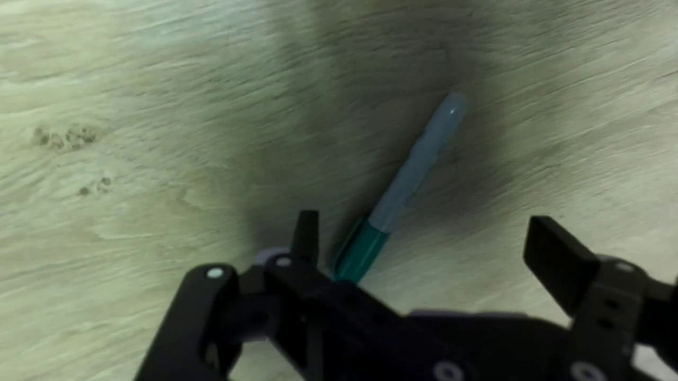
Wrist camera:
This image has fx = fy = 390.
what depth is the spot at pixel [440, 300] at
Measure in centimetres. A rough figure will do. 29 cm
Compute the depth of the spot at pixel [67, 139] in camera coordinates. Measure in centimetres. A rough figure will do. 18 cm
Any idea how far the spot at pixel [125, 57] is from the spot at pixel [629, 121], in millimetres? 301 mm
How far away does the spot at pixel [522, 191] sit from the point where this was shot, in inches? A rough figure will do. 10 in
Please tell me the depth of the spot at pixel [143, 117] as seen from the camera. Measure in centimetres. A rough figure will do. 19 cm
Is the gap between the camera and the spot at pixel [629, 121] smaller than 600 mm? Yes
